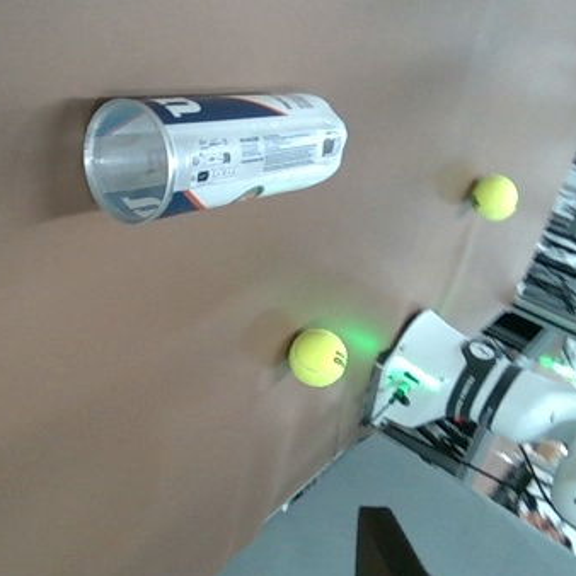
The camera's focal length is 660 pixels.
The arm's lateral step to align the jaws with the can is 3 cm to the right.
Ignoring sideways offset, the can is ahead of the fingertips along the approach axis by 27 cm.
